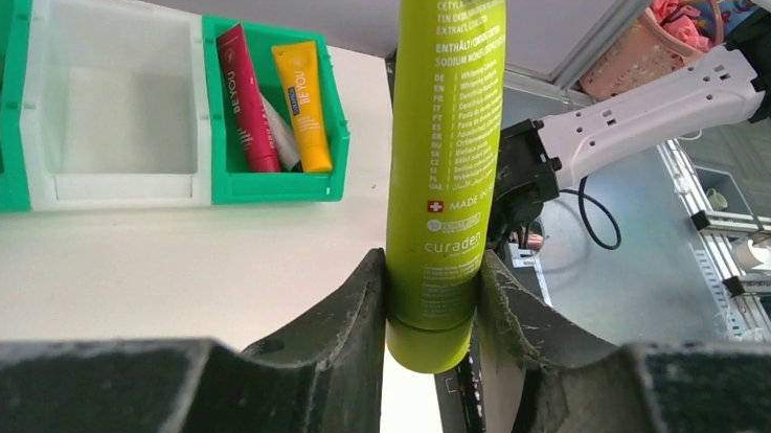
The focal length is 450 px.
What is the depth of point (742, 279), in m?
0.722
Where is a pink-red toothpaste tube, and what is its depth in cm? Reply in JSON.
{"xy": [243, 95], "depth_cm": 42.9}
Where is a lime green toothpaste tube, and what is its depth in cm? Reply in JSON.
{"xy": [453, 24], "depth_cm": 8.6}
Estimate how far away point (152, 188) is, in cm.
36.7
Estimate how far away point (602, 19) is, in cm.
72.2
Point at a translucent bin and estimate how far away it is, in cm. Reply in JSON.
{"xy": [114, 121], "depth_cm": 42.0}
